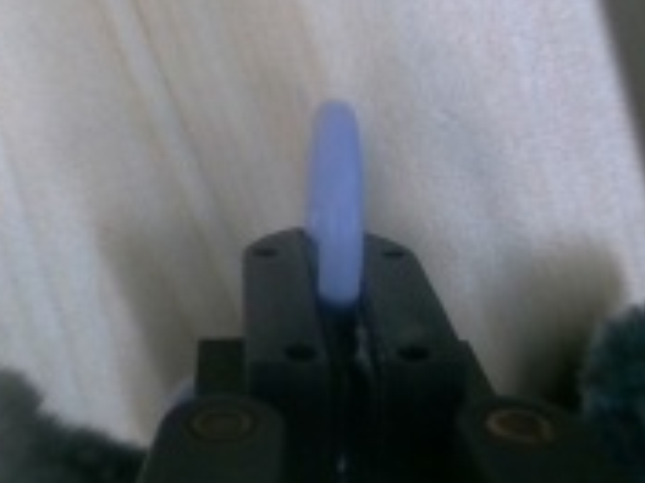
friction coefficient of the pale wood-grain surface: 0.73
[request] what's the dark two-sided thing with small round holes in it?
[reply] the gripper's jaws
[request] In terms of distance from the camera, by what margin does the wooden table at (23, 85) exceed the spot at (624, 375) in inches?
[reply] 0.9 in
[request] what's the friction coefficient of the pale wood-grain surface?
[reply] the friction coefficient of that surface is 0.73.
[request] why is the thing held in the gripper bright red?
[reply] it's not red, it's a bluish-purple colour.
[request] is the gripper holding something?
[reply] yes, it is
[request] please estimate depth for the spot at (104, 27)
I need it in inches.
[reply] 4.3 in
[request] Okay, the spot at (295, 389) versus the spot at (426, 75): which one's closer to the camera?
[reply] The spot at (295, 389)
